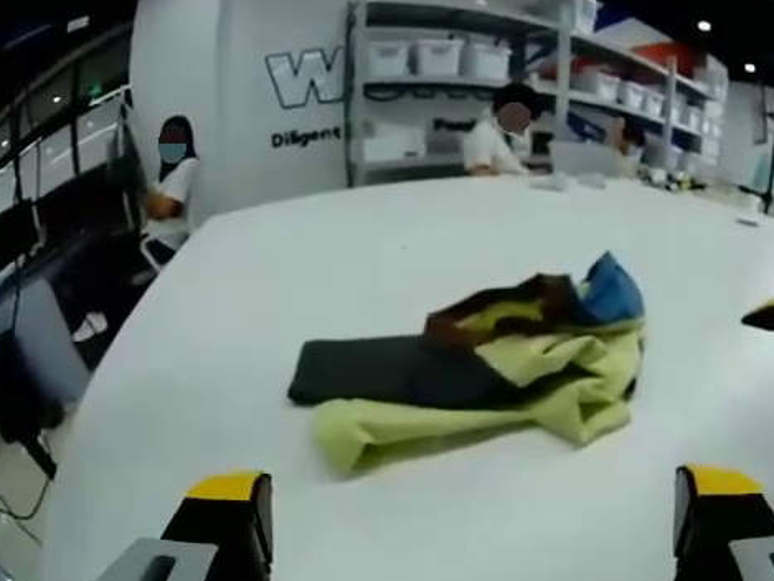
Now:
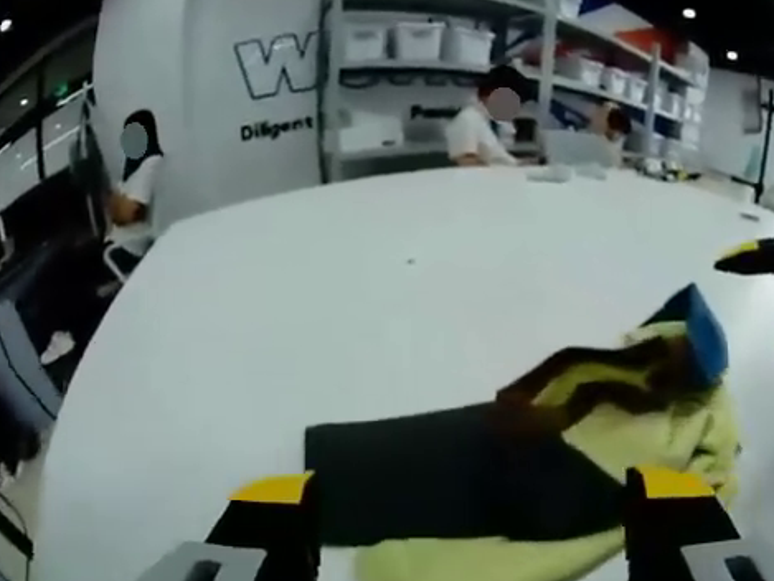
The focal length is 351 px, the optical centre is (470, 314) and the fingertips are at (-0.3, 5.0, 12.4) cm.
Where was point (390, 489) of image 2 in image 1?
[348, 374]
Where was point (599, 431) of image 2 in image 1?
[501, 347]
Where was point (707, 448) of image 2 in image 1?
[597, 372]
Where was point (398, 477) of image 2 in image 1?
[356, 368]
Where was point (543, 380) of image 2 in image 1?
[467, 312]
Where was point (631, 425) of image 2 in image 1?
[522, 342]
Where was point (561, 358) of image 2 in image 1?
[481, 299]
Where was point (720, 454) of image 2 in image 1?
[609, 380]
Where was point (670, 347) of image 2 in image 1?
[551, 284]
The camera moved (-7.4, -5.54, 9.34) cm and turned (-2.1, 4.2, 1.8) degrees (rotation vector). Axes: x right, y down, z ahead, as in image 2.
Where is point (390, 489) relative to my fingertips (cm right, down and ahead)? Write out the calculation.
Match in image 1: (348, 374)
Lens distortion: too large to triangulate
Estimated depth ≈ 17.9 cm
Right of the camera ≈ -4.6 cm
Down from the camera ≈ 10.0 cm
Offset = (right, down, depth) - fingertips = (-4.6, 10.0, 17.9) - (-0.3, 5.0, 12.4) = (-4.3, 5.0, 5.5) cm
Between the fingers? no
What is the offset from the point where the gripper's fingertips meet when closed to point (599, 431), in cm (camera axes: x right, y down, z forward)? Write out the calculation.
Match in image 1: (501, 347)
Lens distortion: too large to triangulate
Estimated depth ≈ 19.4 cm
Right of the camera ≈ 7.8 cm
Down from the camera ≈ 7.1 cm
Offset = (right, down, depth) - fingertips = (7.8, 7.1, 19.4) - (-0.3, 5.0, 12.4) = (8.1, 2.1, 7.0) cm
Between the fingers? no
